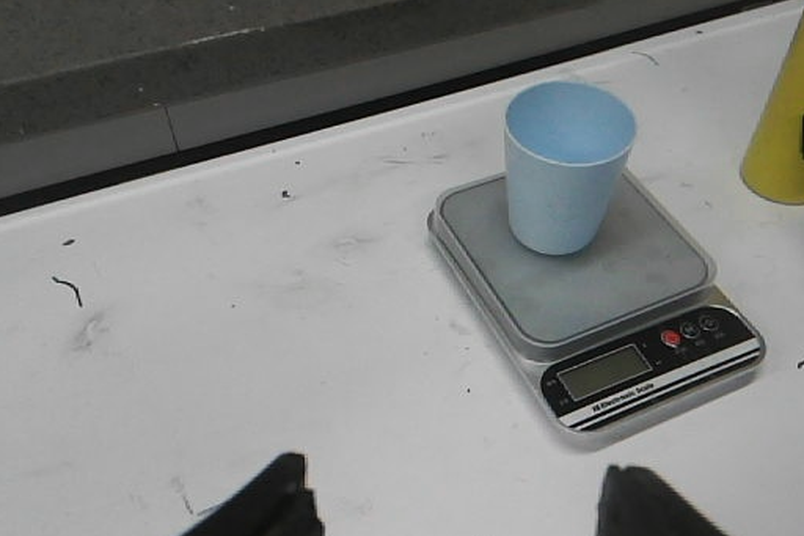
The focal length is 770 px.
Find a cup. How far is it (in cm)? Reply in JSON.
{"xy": [570, 131], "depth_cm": 47.3}
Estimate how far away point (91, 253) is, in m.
0.520
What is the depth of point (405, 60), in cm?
61.2
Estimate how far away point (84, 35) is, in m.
0.510
